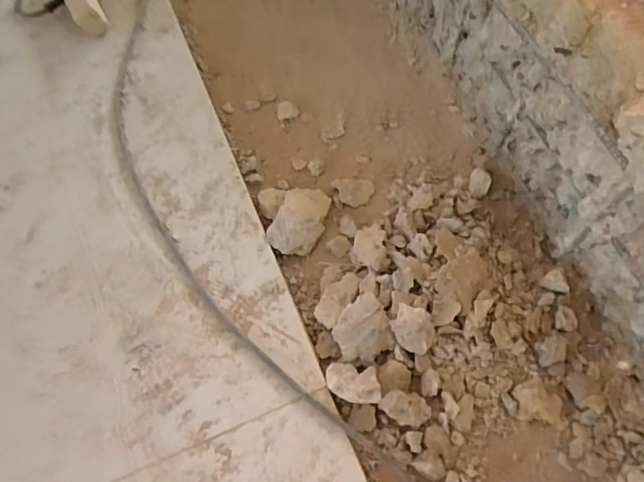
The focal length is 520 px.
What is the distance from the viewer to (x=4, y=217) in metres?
0.779

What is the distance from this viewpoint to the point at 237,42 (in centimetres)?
91.0

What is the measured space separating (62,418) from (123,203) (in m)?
0.307

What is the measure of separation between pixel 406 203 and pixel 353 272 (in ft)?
0.416

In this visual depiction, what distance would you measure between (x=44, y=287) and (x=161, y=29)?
49.1cm

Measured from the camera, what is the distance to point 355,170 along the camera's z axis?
0.788 metres

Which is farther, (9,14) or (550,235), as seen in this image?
(9,14)

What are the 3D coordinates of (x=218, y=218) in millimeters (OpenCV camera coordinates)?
(-151, -33, 750)

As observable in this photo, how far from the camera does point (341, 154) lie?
803mm

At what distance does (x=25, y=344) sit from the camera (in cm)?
71.6

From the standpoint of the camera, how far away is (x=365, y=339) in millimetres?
645

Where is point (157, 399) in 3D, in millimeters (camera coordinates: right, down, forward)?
(-209, 200, 657)

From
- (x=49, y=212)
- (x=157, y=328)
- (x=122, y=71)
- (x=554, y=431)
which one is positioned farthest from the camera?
(x=122, y=71)

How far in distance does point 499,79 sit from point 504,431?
454 mm

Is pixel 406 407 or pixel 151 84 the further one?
pixel 151 84

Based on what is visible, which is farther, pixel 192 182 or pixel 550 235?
pixel 192 182

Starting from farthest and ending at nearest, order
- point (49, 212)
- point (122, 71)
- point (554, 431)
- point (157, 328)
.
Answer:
point (122, 71) > point (49, 212) > point (157, 328) > point (554, 431)

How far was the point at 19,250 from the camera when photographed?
29.30 inches

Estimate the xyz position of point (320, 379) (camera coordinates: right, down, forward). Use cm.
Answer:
(-0.2, 17.3, 64.8)

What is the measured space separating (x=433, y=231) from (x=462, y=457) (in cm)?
28.0

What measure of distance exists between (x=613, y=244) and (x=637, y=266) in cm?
3.4

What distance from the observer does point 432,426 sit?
63.0cm

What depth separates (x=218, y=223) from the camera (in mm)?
747
